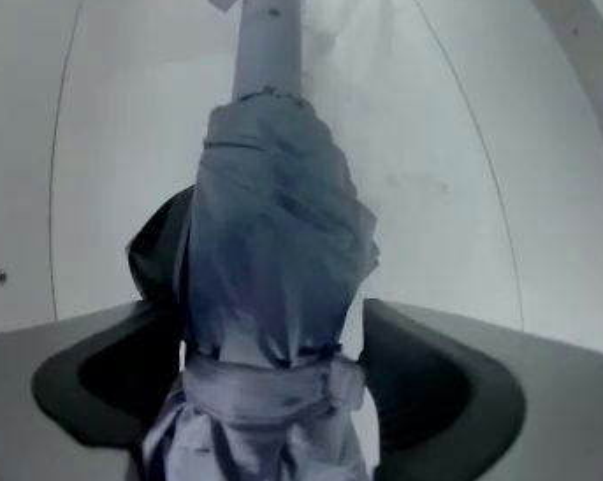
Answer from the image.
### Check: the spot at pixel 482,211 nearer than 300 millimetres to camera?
Yes.

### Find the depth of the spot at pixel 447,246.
Roughly 152 millimetres.

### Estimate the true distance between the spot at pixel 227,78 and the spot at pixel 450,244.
Roughly 166 millimetres.

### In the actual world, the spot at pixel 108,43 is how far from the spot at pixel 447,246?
Roughly 263 millimetres.

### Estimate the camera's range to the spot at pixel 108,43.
Roughly 122 millimetres.

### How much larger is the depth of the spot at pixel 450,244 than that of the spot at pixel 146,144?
Roughly 23 millimetres.

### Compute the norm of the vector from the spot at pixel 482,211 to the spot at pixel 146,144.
Roughly 208 millimetres.

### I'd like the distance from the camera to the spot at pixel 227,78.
Roughly 134 millimetres.

